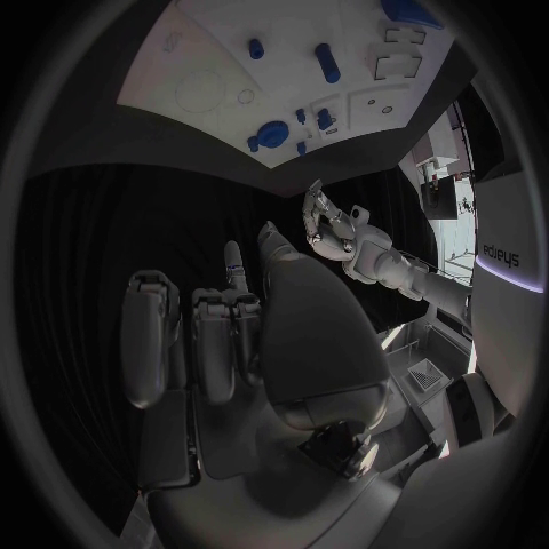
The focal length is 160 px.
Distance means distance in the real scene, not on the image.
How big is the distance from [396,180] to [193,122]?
1.643 meters

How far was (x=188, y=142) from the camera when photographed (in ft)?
0.692

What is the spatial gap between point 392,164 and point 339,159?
0.318 meters

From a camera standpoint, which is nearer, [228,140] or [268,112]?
[268,112]

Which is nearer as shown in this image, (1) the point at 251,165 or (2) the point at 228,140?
(2) the point at 228,140

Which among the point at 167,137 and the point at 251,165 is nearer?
the point at 167,137

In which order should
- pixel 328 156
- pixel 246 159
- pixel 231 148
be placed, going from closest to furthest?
pixel 231 148
pixel 246 159
pixel 328 156

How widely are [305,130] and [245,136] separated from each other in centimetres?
12.7

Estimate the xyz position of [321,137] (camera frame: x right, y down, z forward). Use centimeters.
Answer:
(11.6, -24.7, 28.2)

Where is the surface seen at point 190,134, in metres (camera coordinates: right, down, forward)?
(-0.133, -0.187, 0.194)

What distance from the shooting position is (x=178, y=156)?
0.237 metres

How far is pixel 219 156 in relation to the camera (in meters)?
0.293

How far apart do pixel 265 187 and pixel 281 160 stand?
0.237 meters

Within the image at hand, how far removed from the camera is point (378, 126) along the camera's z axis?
23.7cm

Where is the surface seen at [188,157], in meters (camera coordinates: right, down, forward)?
(-0.168, -0.193, 0.253)

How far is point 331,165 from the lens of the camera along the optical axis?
1.594 feet

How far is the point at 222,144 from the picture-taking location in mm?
255

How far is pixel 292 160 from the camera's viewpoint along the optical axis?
41.1cm

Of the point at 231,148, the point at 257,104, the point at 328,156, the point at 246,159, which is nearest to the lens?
the point at 257,104

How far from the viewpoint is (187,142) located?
209 mm

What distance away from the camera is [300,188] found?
746 mm

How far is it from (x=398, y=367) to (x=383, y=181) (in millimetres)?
2675

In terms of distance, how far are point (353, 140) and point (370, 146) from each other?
95 millimetres
